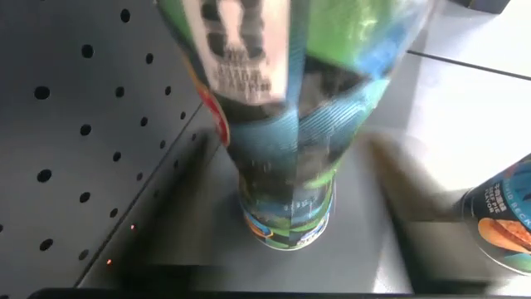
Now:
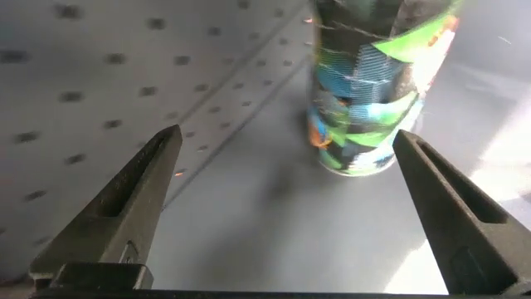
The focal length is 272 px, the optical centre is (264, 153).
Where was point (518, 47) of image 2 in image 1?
[387, 98]
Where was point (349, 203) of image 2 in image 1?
[296, 279]
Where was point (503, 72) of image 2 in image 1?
[383, 121]
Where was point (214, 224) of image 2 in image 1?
out of view
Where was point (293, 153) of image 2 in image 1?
[229, 241]
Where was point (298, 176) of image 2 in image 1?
[239, 265]
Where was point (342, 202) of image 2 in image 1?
[289, 280]
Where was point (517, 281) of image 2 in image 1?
on the gripper
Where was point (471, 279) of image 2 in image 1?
on the gripper
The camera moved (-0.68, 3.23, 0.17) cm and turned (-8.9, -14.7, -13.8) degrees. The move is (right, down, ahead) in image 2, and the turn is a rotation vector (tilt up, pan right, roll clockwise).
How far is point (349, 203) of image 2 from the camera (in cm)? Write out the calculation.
Match in image 1: (296, 279)
Lens distortion: small
With the camera's turn undone = (296, 279) rotated by (8.9, 14.7, 13.8) degrees = (339, 248)
Shift in y = 248 - 203 = 45 px
Pixels from centre = 248 - 153 = 95 px
Depth = (focal length × move down - pixels from centre × move ahead) / shift = (272 × 3.23 - 95 × 0.17) / 45 = (878.56 - 16.15) / 45 = 862.41 / 45 = 19.2 cm
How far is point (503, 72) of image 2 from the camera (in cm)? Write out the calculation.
Match in image 1: (383, 121)
Lens distortion: small
With the camera's turn undone = (383, 121) rotated by (8.9, 14.7, 13.8) degrees = (494, 113)
Shift in y = 113 - 72 = 41 px
Pixels from centre = 113 - 153 = -40 px
Depth = (focal length × move down - pixels from centre × move ahead) / shift = (272 × 3.23 - (-40) × 0.17) / 41 = (878.56 - (-6.8)) / 41 = 885.36 / 41 = 21.6 cm
